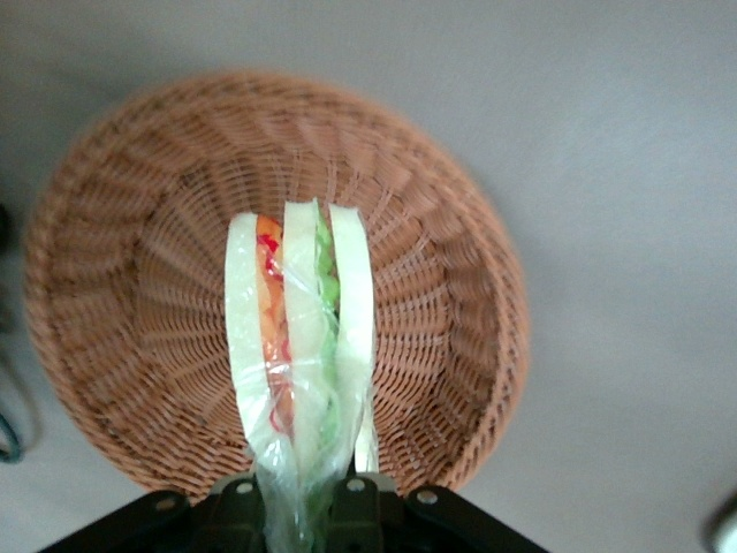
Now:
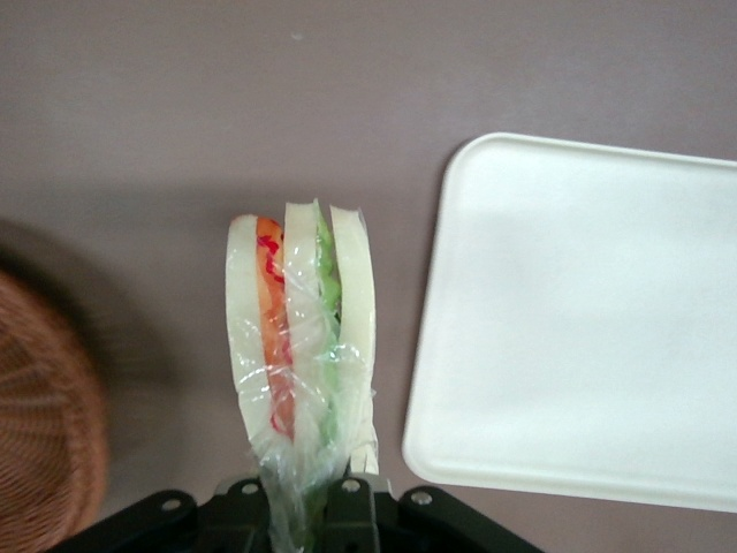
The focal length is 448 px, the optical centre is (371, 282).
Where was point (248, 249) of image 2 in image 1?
moved
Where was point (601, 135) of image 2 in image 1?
out of view
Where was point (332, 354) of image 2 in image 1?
moved
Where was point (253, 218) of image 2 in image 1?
moved
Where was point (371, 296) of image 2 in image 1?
moved
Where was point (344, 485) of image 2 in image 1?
on the gripper
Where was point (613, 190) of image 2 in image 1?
out of view
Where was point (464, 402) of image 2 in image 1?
out of view
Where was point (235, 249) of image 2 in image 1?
moved
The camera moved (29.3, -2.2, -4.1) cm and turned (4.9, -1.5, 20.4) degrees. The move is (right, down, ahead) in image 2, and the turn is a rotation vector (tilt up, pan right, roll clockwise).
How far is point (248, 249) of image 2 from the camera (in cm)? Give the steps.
Match in image 1: it moved, so can't triangulate
Depth by eye ≈ 14.0 cm
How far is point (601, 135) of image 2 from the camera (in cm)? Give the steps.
Match in image 1: out of view, so can't triangulate
Depth by eye ≈ 29.2 cm
